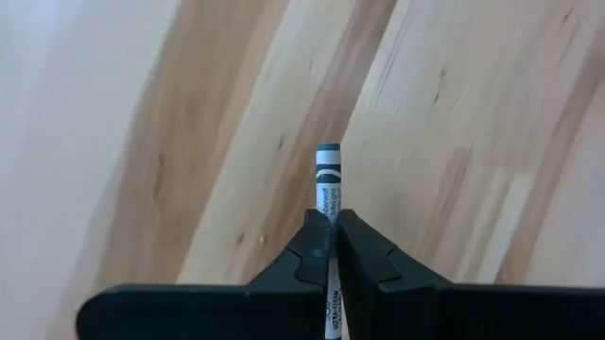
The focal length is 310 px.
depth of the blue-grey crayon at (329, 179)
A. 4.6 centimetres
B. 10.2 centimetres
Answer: B. 10.2 centimetres
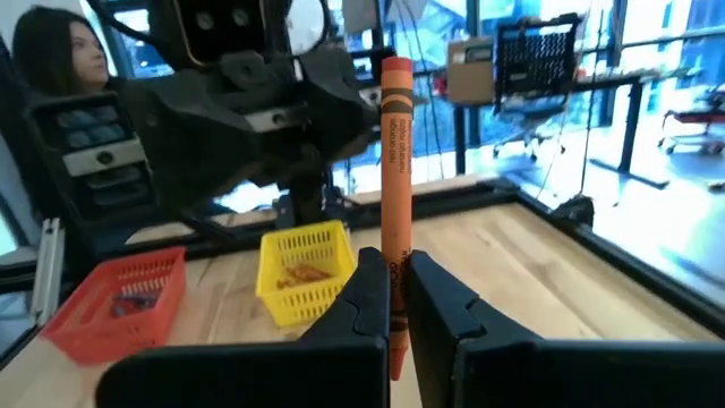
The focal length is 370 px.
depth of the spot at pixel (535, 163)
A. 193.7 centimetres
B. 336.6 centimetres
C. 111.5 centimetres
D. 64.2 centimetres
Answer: B. 336.6 centimetres
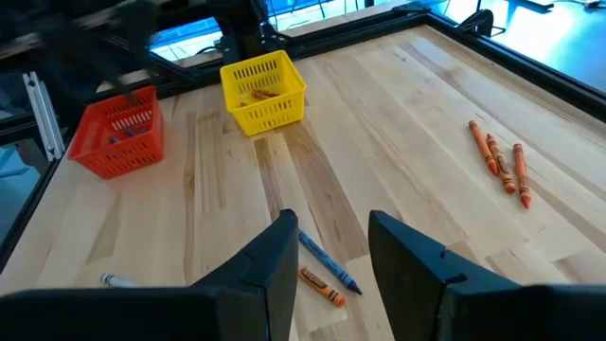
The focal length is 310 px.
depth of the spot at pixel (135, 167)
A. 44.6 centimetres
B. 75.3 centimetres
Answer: A. 44.6 centimetres
